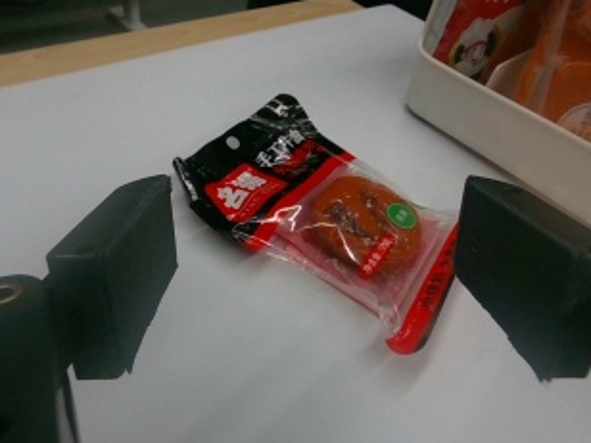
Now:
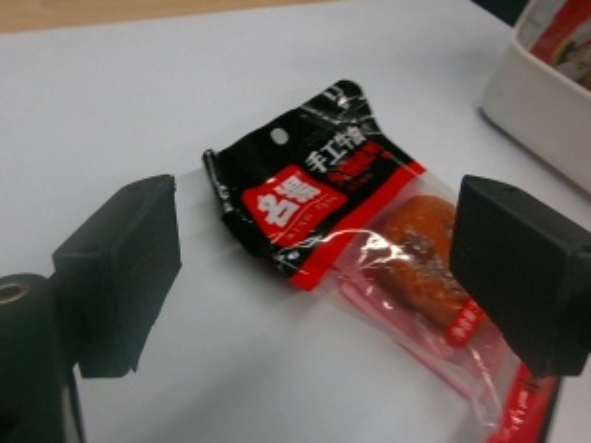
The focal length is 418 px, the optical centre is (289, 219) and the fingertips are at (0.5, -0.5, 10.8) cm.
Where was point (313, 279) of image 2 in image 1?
[261, 244]
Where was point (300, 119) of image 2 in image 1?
[249, 128]
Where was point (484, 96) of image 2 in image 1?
[407, 94]
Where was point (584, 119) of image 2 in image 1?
[480, 107]
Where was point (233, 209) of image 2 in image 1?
[198, 198]
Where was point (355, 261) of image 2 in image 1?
[291, 227]
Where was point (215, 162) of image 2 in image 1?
[183, 166]
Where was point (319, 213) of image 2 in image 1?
[264, 196]
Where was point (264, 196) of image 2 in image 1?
[223, 188]
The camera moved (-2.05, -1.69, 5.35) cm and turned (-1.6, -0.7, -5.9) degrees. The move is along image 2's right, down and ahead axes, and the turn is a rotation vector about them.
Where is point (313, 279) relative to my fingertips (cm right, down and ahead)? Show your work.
Same point in image 1: (261, 244)
Lens distortion: small
Without the rotation = (261, 244) rotated by (1.6, 0.7, 5.9) degrees = (264, 230)
Shift in x = 264 − 313 = -49 px
Pixels from centre = 264 − 289 = -25 px
Depth = (focal length × move right − pixels from centre × move ahead) ÷ shift = (418 × (-2.05) − (-25) × 5.35) ÷ (-49) = (-856.9 − (-133.75)) ÷ (-49) = -723.15 ÷ (-49) = 14.8 cm
Right of the camera = (x − centre x) × depth ÷ focal length = (313 − 289) × 14.8 ÷ 418 = 0.8 cm
Down from the camera = (y − centre y) × depth ÷ focal length = (279 − 219) × 14.8 ÷ 418 = 2.1 cm
From the fingertips = (right, down, depth) − fingertips = (0.8, 2.1, 14.8) − (0.5, -0.5, 10.8) = (0.3, 2.6, 4.0) cm
Would closing now pinch that exact spot? no
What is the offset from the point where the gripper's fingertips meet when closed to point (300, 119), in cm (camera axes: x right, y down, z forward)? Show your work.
Same point in image 1: (249, 128)
Lens distortion: small
Without the rotation = (249, 128) rotated by (1.6, 0.7, 5.9) degrees = (264, 112)
Shift in x = 264 − 300 = -36 px
Pixels from centre = 264 − 289 = -25 px
Depth = (focal length × move right − pixels from centre × move ahead) ÷ shift = (418 × (-2.05) − (-25) × 5.35) ÷ (-36) = (-856.9 − (-133.75)) ÷ (-36) = -723.15 ÷ (-36) = 20.1 cm
Right of the camera = (x − centre x) × depth ÷ focal length = (300 − 289) × 20.1 ÷ 418 = 0.5 cm
Down from the camera = (y − centre y) × depth ÷ focal length = (119 − 219) × 20.1 ÷ 418 = -4.8 cm
From the fingertips = (right, down, depth) − fingertips = (0.5, -4.8, 20.1) − (0.5, -0.5, 10.8) = (0.0, -4.3, 9.3) cm
Would closing now pinch that exact spot? no
